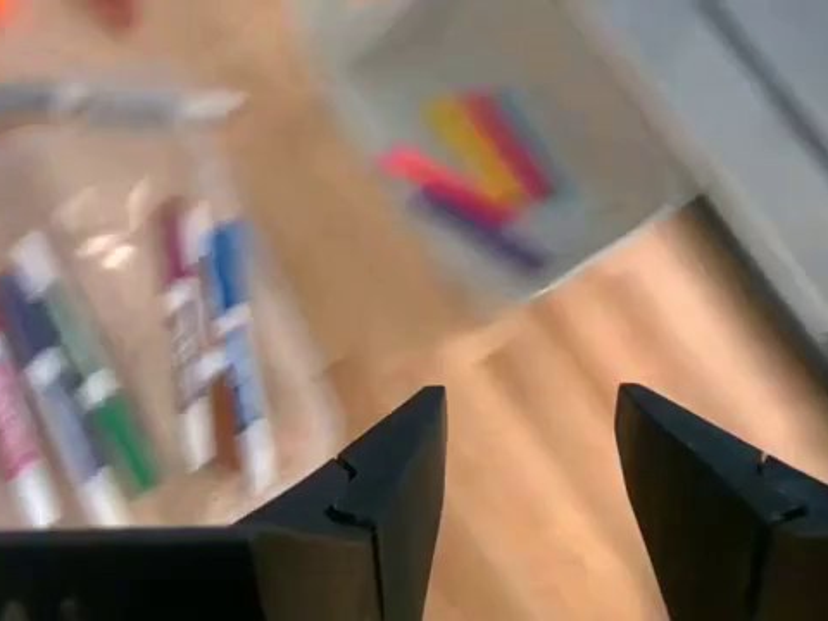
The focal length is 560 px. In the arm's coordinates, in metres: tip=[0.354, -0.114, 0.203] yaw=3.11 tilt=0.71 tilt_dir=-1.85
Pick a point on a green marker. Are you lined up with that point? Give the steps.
Green marker: at (104, 402)
Going straight down, the gripper lands at: (426, 464)
Error right in the image ≈ -0.158 m
Error up in the image ≈ 0.025 m
Image right, in the arm's axes = (cos(yaw), sin(yaw)) = (cos(3.11), sin(3.11)) = (-1.000, 0.032)
Image up, in the arm's axes = (-sin(yaw), cos(yaw)) = (-0.032, -1.000)
Move = error right · image right + error up · image up = -0.158 · (-1.000, 0.032) + 0.025 · (-0.032, -1.000) = (0.157, -0.030) m
New position = tip + move = (0.354, -0.114) + (0.157, -0.030) = (0.511, -0.144) m
Length of the move = √(0.157² + (-0.030)²) = 0.160 m
Lined up (within 0.02 m)? 0.160 ≥ 0.02, so no
